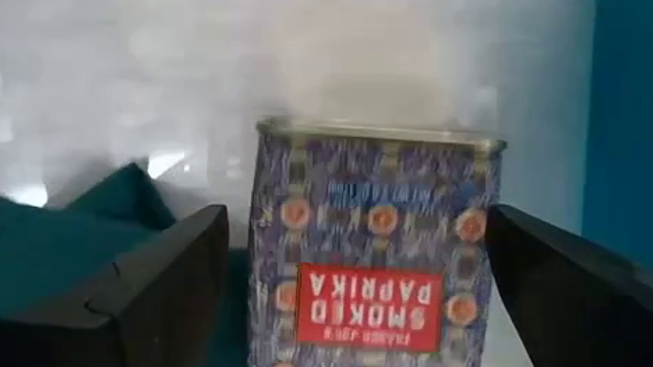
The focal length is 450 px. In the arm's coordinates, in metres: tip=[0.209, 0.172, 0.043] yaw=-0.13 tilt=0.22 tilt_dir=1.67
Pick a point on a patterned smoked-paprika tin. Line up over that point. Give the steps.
Patterned smoked-paprika tin: at (374, 263)
Where the gripper would land: (362, 227)
Offset right in the picture: about 0.003 m
Offset up in the picture: about -0.009 m
Picture right, in the arm's axes = (cos(yaw), sin(yaw)) = (cos(-0.13), sin(-0.13)) = (0.992, -0.130)
Picture up, in the arm's axes = (-sin(yaw), cos(yaw)) = (0.130, 0.992)
Move = offset right * picture right + offset up * picture up = 0.003 * (0.992, -0.130) + (-0.009) * (0.130, 0.992) = (0.002, -0.009) m
Target = tip + move = (0.209, 0.172) + (0.002, -0.009) = (0.211, 0.163) m
Distance to move = sqrt(0.002^2 + (-0.009)^2) = 0.009 m
Lined up already (within 0.02 m)? 0.009 < 0.02, so yes
